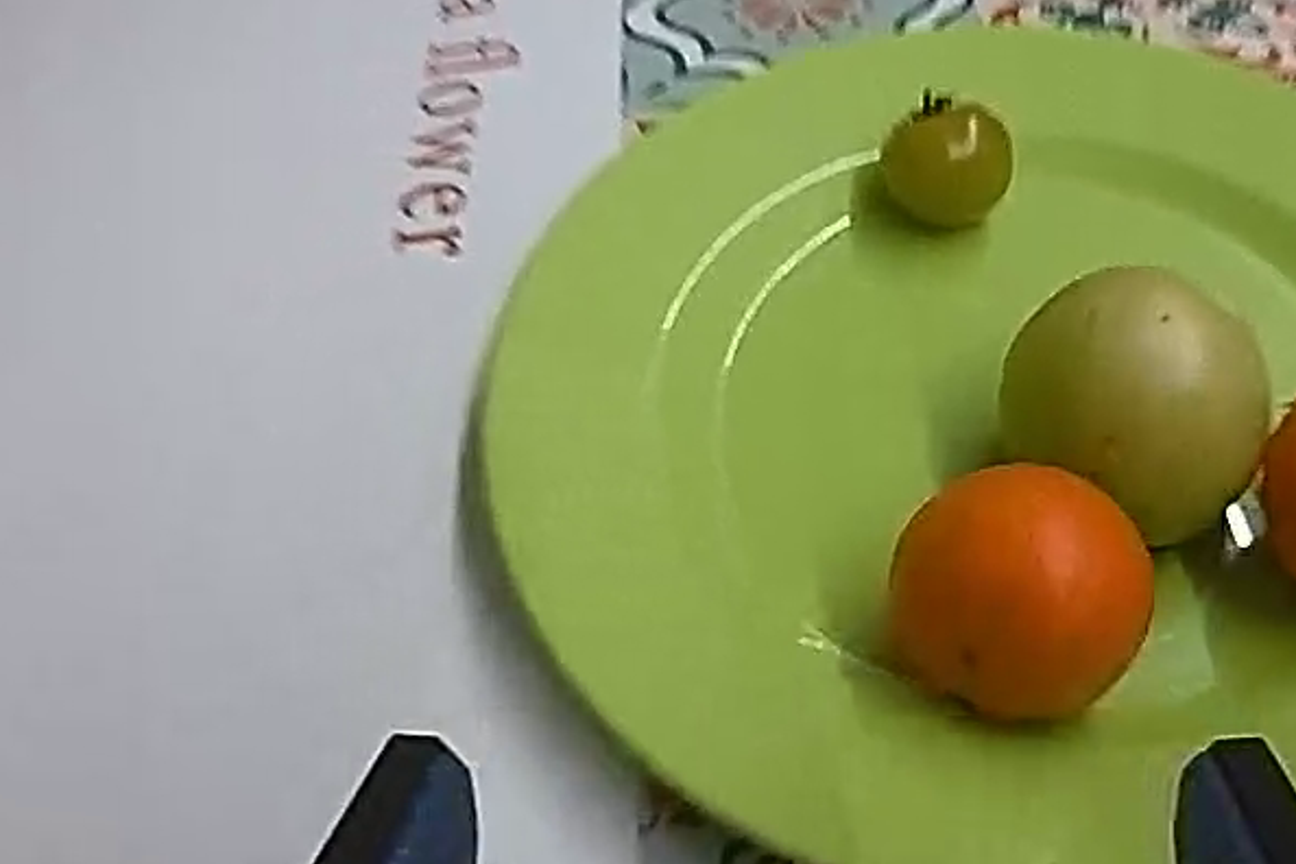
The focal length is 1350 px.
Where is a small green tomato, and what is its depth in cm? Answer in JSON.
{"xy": [943, 164], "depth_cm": 28.1}
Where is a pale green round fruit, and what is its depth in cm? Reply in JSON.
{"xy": [1135, 404], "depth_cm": 21.8}
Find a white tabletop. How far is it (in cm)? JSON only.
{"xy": [142, 291], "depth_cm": 30.1}
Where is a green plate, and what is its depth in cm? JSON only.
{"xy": [622, 444], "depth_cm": 24.8}
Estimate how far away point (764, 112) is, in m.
0.302
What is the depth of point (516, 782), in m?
0.220
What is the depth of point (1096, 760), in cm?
20.8
